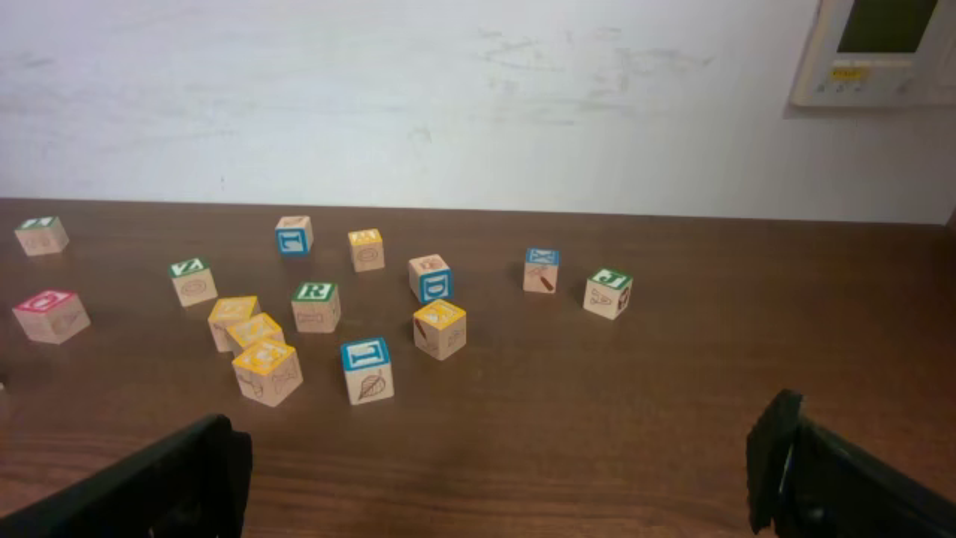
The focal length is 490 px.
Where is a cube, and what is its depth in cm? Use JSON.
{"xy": [51, 313], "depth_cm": 37.4}
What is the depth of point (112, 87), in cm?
57.0
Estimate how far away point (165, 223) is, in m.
0.585
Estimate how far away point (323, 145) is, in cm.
59.5
